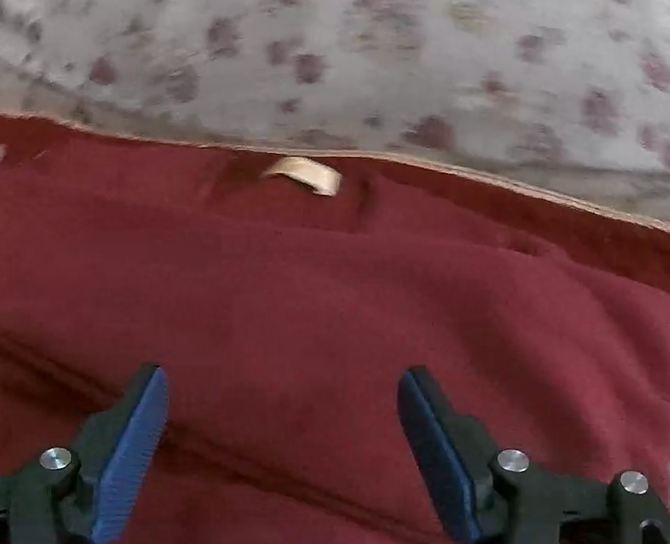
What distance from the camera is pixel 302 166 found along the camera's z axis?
0.257 meters

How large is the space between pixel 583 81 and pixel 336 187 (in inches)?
7.06

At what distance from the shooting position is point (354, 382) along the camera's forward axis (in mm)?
153

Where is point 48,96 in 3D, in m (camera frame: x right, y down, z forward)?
(-0.258, -0.161, 0.321)

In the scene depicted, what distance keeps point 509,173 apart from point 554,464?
20.0 centimetres

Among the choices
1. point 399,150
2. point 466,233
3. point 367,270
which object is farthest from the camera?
point 399,150

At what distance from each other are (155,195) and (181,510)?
6.84 inches

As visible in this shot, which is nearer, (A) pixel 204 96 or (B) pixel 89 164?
(B) pixel 89 164

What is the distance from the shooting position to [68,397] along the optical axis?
14.2cm

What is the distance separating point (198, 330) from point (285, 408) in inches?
1.80

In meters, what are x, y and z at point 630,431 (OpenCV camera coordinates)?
(0.120, 0.064, 0.141)

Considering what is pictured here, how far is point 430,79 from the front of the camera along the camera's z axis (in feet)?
0.848

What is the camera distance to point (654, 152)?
240 mm

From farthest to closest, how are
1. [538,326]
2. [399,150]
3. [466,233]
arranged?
[399,150], [466,233], [538,326]

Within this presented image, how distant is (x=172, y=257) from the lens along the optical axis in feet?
0.609

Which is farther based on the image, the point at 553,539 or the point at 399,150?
the point at 399,150

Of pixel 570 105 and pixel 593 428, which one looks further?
pixel 570 105

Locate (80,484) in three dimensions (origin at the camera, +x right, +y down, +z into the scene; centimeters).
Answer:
(-4.4, 3.9, 6.3)

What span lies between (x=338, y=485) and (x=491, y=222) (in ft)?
0.571

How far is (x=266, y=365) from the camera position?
0.155 meters

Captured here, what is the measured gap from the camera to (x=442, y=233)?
0.234 metres

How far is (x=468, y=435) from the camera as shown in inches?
3.39

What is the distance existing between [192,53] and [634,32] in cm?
31.5
